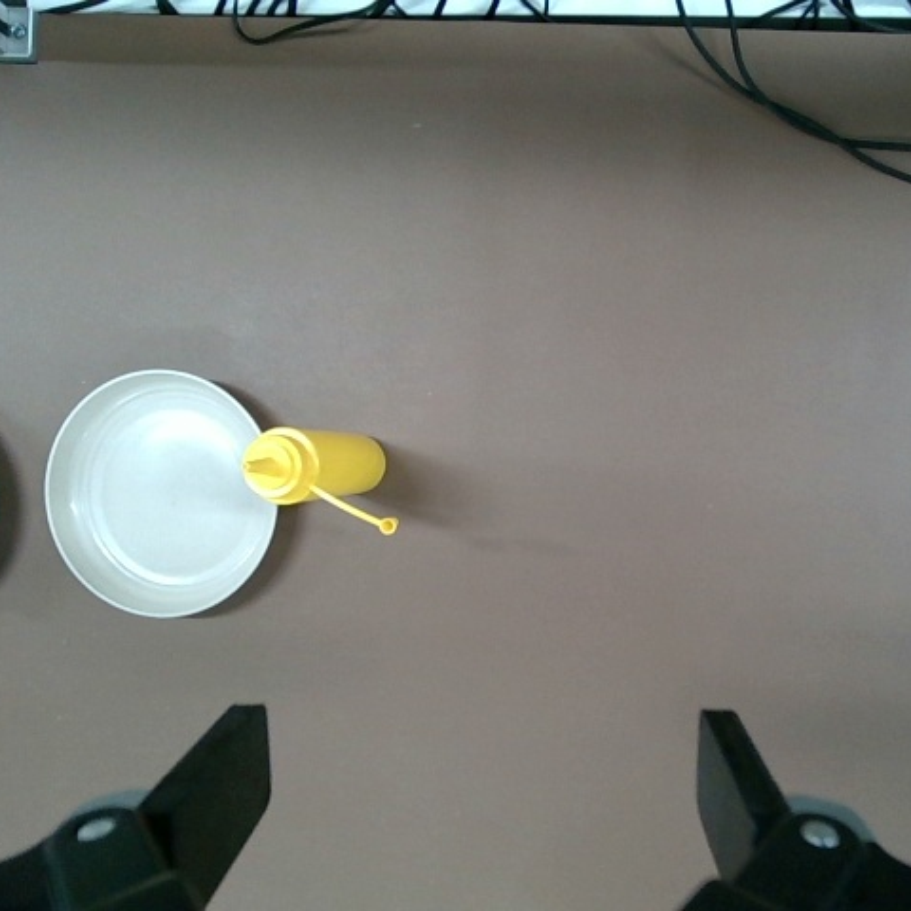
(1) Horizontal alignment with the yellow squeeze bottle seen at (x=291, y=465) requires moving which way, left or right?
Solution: left
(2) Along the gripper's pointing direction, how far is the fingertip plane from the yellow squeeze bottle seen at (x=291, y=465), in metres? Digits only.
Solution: 0.281
